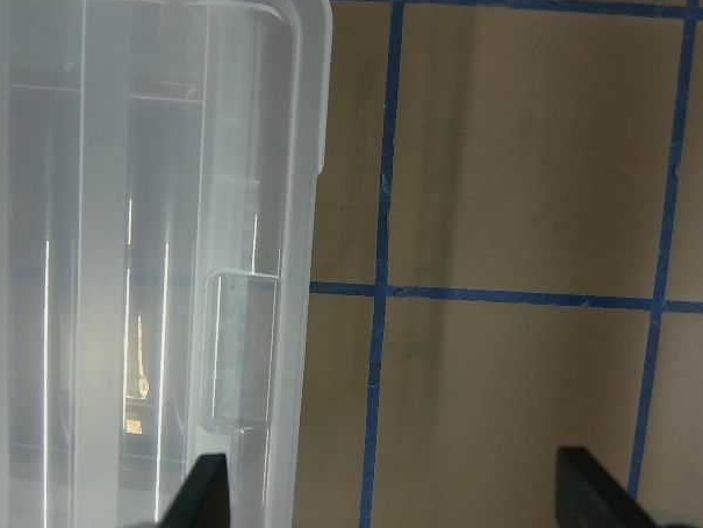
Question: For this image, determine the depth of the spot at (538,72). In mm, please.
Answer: 441 mm.

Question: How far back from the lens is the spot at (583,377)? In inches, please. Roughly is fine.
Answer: 19 in.

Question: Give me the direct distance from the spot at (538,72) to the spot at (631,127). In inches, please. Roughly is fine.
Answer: 4 in.

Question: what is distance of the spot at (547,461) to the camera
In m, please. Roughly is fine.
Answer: 0.48 m.

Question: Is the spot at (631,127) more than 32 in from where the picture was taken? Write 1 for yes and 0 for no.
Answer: 0

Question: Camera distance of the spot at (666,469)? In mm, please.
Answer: 485 mm.

